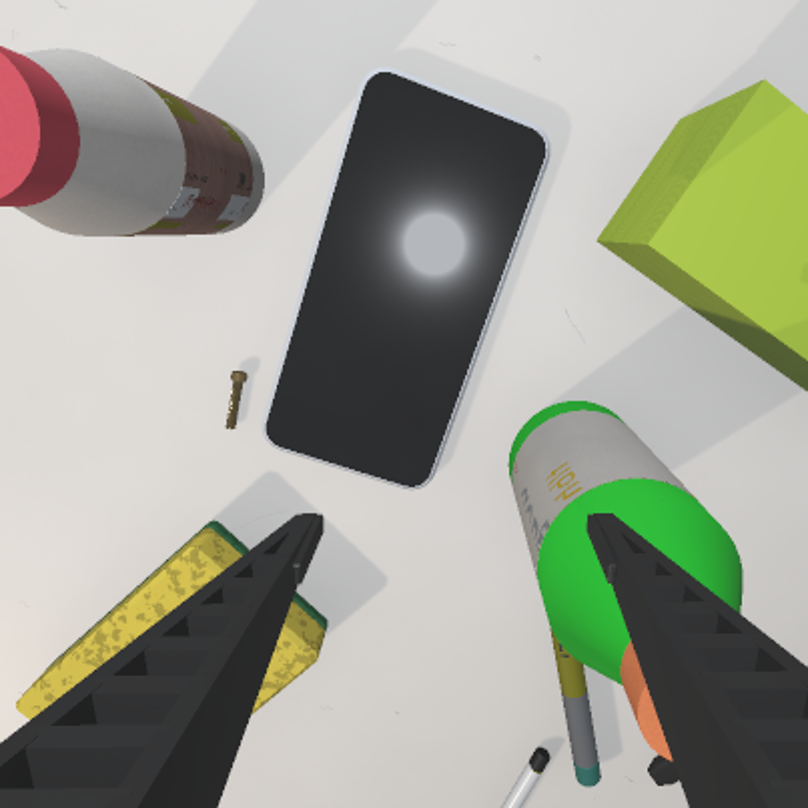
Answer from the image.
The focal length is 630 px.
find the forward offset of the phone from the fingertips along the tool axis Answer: 10.4 cm.
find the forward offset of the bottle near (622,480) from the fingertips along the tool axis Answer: 2.7 cm.
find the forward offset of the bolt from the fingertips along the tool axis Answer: 10.6 cm.
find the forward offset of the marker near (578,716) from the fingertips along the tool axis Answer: 9.8 cm.
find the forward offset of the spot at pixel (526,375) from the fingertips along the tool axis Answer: 11.3 cm.
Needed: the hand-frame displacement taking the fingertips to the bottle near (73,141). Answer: Left by 7.5 cm; up by 8.6 cm; back by 0.3 cm.
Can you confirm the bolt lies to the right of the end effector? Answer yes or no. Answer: No.
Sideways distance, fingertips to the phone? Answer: Left by 2.0 cm.
